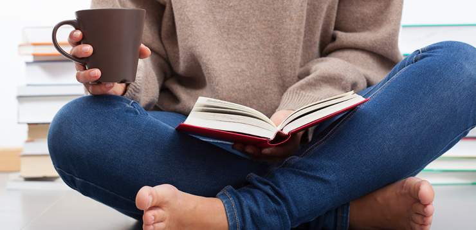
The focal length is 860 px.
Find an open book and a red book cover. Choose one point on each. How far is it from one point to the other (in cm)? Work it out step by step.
Open book: pixel (257, 122), depth ≈ 114.3 cm
Red book cover: pixel (255, 139), depth ≈ 113.6 cm
Offset in the image plane ≈ 2.3 cm
Depth offset = 114.3 - 113.6 = 0.7 cm
Straight-line distance = √(offset in the image plane² + depth offset²) = √(2.3² + 0.7²) = 2.4 cm
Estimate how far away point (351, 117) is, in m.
1.24
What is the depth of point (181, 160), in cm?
126.5
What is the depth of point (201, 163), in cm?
127.6
